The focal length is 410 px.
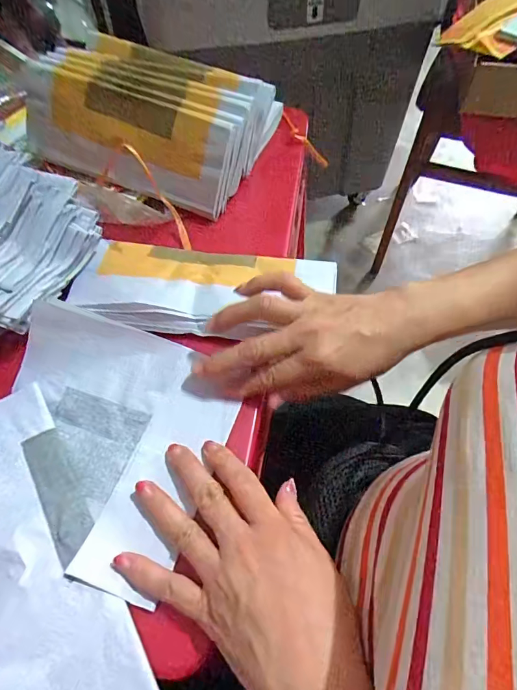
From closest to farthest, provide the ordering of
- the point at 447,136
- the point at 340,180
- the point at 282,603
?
1. the point at 282,603
2. the point at 447,136
3. the point at 340,180

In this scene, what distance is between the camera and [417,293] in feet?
1.055

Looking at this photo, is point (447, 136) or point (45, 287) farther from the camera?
point (447, 136)

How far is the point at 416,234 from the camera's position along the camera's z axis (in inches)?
46.39

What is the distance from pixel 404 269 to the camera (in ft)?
3.783

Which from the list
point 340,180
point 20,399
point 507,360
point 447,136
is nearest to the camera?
point 507,360

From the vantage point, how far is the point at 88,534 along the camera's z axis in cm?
27.2

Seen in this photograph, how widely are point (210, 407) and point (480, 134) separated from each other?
2.205ft

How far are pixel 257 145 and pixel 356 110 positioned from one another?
619 millimetres

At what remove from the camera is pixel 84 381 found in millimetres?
332

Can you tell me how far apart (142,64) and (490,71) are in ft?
1.582

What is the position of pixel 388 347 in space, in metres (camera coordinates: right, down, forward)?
(0.095, 0.002, 0.302)

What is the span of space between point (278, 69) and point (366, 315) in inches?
32.83

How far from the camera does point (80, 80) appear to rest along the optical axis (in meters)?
0.424

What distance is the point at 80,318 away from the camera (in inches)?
13.32

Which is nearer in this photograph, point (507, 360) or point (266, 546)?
point (507, 360)

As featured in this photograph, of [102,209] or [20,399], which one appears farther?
[102,209]

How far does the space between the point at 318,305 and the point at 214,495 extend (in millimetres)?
155

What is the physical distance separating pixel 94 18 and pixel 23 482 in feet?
5.393

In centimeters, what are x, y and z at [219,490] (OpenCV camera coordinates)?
(-2.6, 9.6, 27.3)

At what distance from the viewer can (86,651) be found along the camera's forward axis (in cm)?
23.7

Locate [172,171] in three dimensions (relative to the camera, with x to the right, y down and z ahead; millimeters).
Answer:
(-90, -181, 429)

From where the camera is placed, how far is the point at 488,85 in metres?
0.598
